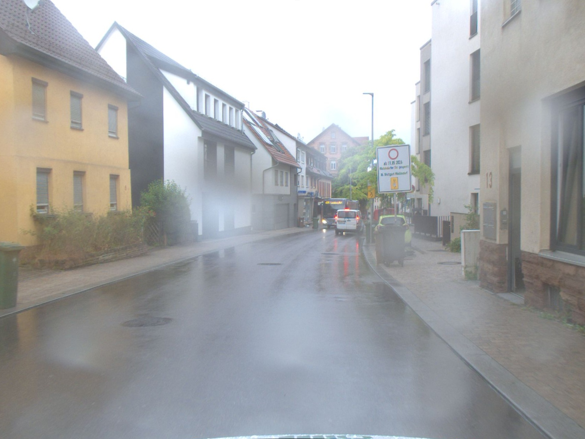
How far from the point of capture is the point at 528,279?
9.88m

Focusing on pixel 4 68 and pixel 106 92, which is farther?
pixel 106 92

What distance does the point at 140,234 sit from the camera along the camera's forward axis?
871 inches

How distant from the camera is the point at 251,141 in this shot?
43.1m

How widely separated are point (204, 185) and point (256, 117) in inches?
1176

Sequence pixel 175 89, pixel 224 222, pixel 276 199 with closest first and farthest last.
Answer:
pixel 175 89 → pixel 224 222 → pixel 276 199

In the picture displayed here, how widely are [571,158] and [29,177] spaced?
1365cm

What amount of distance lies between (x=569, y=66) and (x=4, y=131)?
1398cm

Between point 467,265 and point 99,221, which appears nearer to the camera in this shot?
point 467,265

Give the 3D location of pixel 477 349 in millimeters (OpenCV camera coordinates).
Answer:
(2159, 1442, 6893)

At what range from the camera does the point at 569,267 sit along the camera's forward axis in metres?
8.28

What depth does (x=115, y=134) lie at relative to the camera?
2204 cm

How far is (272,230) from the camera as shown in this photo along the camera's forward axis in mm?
49258

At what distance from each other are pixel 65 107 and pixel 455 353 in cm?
1548

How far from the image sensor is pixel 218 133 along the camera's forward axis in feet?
111

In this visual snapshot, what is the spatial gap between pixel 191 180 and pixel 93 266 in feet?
47.0

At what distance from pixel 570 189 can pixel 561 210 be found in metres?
0.34

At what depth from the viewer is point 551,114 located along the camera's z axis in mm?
9109

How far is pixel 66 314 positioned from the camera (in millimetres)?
16674

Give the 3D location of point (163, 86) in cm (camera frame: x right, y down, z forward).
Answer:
(-692, -680, 3160)

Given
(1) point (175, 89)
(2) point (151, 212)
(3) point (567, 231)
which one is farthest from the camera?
(1) point (175, 89)

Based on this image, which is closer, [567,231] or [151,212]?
[567,231]

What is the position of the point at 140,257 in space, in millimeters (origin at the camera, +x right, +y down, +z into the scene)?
(-5564, 1328, 21627)
